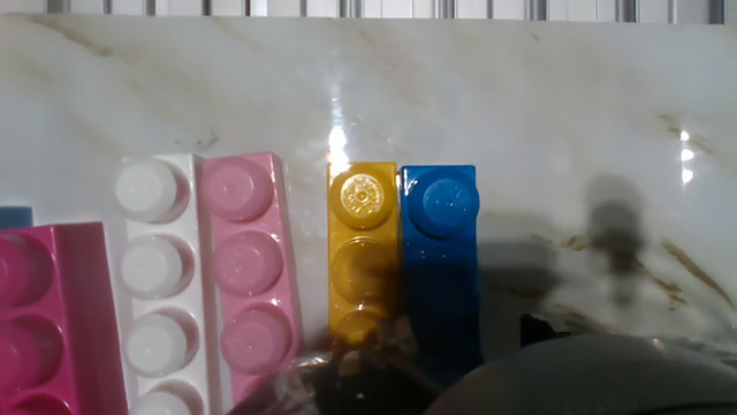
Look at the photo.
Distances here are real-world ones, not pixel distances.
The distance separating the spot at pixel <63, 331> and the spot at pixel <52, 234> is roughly 0.039m.
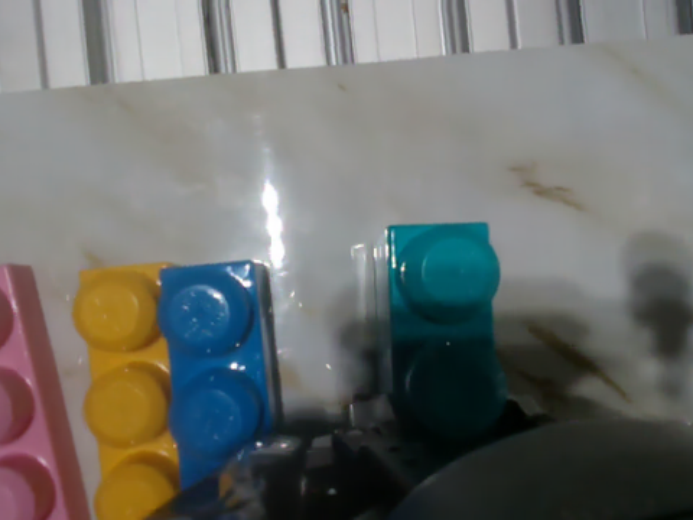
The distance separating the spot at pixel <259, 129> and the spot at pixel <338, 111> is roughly 0.031m.
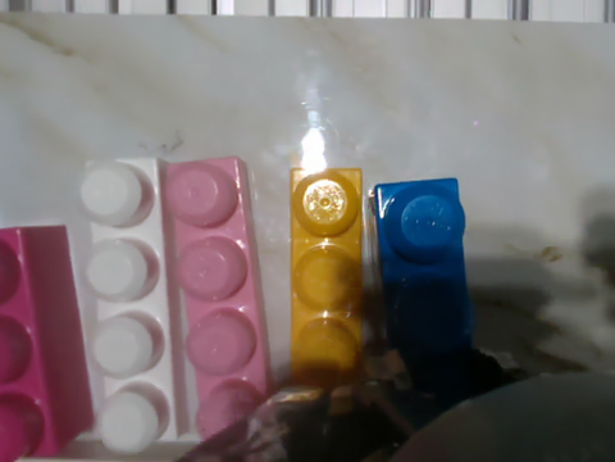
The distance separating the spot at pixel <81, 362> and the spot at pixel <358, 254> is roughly 0.138m.
